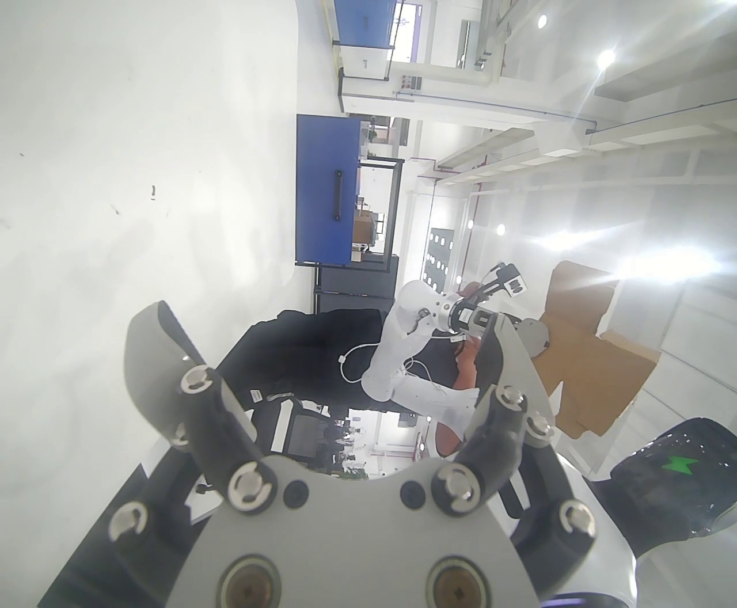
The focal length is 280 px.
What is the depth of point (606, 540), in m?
0.362
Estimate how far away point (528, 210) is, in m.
5.868
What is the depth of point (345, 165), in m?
0.760
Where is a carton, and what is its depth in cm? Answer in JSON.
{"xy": [600, 369], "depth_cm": 35.1}
